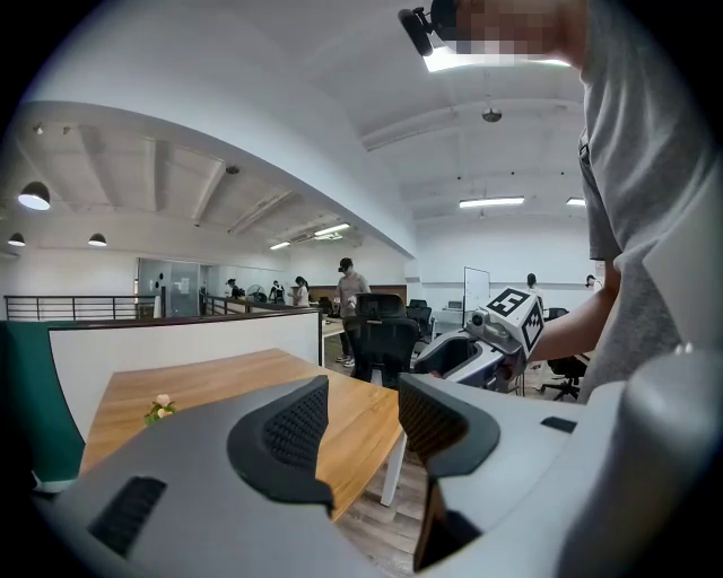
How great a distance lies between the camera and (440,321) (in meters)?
3.734

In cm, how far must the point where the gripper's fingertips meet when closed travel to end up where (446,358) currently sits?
19.8

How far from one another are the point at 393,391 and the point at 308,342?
3.170 ft

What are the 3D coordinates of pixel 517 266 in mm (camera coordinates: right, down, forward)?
(3752, -516, 3215)

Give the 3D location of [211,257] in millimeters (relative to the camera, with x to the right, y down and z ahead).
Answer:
(-4559, -937, 4203)

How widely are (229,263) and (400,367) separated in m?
5.722

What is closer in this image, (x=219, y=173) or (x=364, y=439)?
(x=364, y=439)

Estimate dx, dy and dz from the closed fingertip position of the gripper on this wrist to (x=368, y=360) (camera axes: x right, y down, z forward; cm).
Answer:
(4.7, 45.5, 103.2)

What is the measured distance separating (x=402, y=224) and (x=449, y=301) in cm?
216.7

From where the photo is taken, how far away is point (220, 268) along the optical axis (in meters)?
4.353

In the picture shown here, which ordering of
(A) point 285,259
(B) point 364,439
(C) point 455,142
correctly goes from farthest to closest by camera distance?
1. (A) point 285,259
2. (C) point 455,142
3. (B) point 364,439

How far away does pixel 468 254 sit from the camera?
378.8 cm

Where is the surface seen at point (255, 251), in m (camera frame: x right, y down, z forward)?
(-3.500, -1.247, 5.102)

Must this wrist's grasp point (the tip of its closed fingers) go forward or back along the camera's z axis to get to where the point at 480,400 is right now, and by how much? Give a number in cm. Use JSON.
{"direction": "back", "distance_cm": 5.8}

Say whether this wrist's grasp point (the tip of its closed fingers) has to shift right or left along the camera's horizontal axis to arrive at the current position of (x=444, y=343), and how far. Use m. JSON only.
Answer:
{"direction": "right", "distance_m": 0.122}

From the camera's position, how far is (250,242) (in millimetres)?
5000

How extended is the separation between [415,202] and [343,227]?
181.0cm

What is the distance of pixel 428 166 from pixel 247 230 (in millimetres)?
5483

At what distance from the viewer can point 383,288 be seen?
190.92 inches

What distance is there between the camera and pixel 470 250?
148.30 inches

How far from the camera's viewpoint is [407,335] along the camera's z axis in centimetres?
104.3

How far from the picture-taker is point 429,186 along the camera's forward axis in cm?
316.4

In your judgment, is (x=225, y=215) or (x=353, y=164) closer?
(x=353, y=164)

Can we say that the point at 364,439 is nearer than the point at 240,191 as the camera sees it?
Yes

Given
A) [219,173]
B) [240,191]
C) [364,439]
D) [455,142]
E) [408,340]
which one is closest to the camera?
[364,439]

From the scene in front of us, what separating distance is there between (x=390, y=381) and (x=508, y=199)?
11.217 ft

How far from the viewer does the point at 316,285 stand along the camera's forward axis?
211.64 inches
